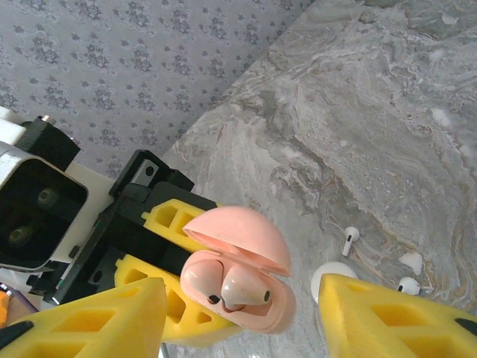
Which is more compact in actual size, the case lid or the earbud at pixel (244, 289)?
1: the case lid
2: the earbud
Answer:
2
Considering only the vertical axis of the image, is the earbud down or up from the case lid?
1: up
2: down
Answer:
2
